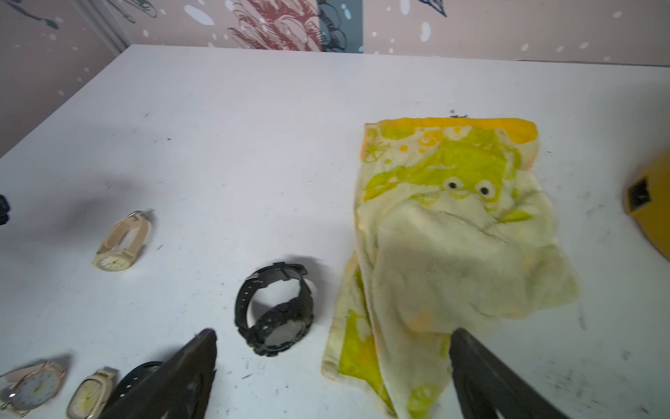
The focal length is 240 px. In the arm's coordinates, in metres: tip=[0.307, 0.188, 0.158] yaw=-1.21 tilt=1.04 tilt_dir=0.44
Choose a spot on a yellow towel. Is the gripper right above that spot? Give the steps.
Yellow towel: pixel (452, 254)
Spot straight below the gripper: (356, 356)
Error right in the image ~ 0.100 m
Error up in the image ~ 0.082 m
Image right, in the arm's axes = (cos(yaw), sin(yaw)) = (cos(-1.21), sin(-1.21)) = (0.353, -0.936)
Image up, in the arm's axes = (-sin(yaw), cos(yaw)) = (0.936, 0.353)
Move = error right * image right + error up * image up = 0.100 * (0.353, -0.936) + 0.082 * (0.936, 0.353) = (0.112, -0.065) m
Goal = tip + move = (0.307, 0.188) + (0.112, -0.065) = (0.419, 0.123) m
Distance to move = sqrt(0.112**2 + (-0.065)**2) = 0.129 m
Lined up (within 0.02 m)? 0.129 >= 0.02, so no
